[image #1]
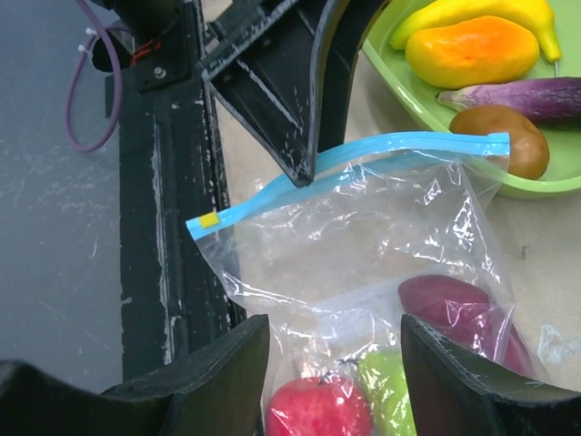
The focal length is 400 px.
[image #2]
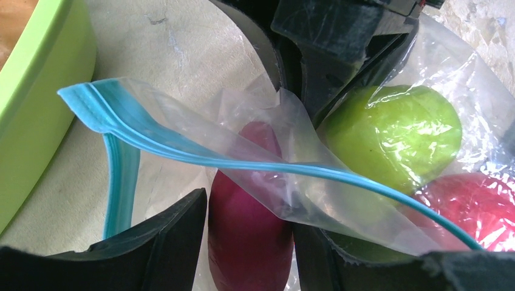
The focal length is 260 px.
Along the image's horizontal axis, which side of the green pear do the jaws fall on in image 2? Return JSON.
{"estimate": "left"}
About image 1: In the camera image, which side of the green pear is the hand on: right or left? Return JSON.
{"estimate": "left"}
